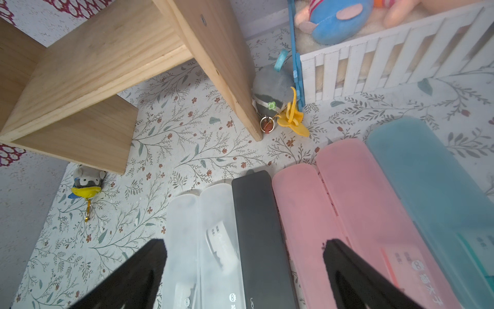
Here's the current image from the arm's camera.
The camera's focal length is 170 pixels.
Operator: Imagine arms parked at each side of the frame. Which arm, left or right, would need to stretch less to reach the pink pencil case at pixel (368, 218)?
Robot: right
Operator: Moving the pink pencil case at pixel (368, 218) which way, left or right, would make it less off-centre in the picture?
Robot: left
